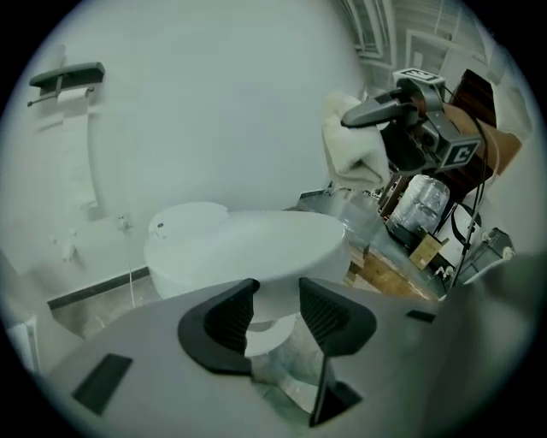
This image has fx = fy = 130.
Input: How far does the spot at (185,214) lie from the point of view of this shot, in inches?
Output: 18.4
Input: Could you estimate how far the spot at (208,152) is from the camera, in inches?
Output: 22.1
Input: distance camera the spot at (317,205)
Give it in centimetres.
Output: 164.3
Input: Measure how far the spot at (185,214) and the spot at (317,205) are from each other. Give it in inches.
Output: 59.4
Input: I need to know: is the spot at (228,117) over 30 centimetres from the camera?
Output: Yes.
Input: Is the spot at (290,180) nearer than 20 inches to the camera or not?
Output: No.
